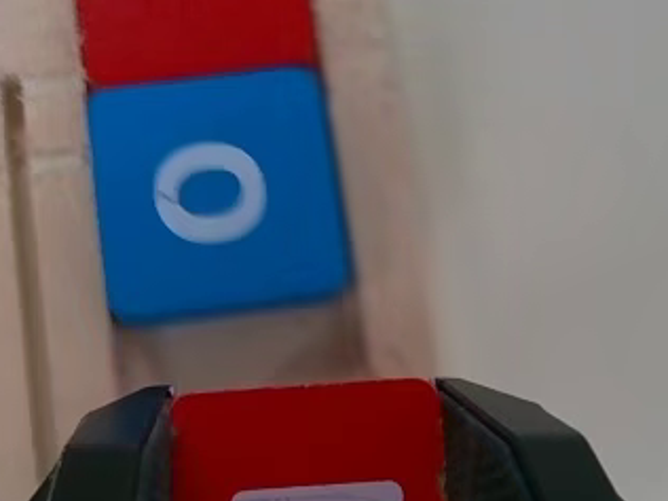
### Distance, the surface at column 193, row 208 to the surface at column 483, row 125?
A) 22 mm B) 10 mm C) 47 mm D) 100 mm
C

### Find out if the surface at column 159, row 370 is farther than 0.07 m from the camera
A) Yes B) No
A

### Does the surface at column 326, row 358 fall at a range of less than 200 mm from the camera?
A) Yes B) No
A

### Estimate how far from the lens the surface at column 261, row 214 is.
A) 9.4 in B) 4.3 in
B

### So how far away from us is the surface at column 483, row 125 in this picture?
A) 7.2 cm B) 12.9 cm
B

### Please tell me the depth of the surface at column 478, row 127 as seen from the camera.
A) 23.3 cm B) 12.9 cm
B

